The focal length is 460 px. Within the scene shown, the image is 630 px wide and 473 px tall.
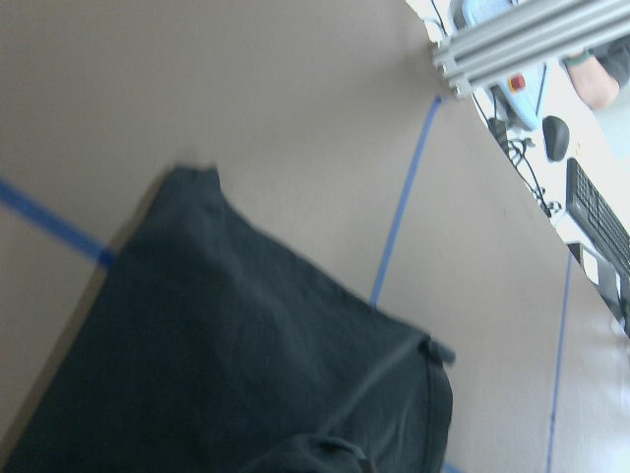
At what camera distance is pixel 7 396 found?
7.90 inches

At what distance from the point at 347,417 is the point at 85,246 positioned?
0.20m

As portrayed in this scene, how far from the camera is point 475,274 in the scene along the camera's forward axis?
1.529ft

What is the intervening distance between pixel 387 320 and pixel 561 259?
377mm

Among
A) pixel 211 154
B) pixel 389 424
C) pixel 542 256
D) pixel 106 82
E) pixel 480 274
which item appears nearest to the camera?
pixel 106 82

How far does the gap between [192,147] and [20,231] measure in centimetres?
10.7

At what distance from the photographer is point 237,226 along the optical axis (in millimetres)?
288

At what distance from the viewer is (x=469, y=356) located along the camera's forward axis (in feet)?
1.42

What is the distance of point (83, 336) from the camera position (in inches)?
8.74

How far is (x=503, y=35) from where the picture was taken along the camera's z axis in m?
0.47

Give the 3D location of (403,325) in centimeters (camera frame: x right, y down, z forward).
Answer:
(7.0, 6.9, 36.4)

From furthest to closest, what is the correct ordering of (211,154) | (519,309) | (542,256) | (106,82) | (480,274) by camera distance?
1. (542,256)
2. (519,309)
3. (480,274)
4. (211,154)
5. (106,82)

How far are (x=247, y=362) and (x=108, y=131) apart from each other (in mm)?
151

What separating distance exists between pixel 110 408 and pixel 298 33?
29.6cm

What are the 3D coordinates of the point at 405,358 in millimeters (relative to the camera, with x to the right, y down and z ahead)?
(70, 93, 358)

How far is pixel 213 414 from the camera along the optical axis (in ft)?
0.81

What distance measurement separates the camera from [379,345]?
0.34m

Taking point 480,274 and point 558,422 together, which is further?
point 558,422

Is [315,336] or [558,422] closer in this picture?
[315,336]

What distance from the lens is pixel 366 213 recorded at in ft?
1.24

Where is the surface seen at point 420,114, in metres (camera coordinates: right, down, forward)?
(0.105, -0.124, 0.456)

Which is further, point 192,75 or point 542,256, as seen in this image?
point 542,256

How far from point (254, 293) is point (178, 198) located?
0.235 feet
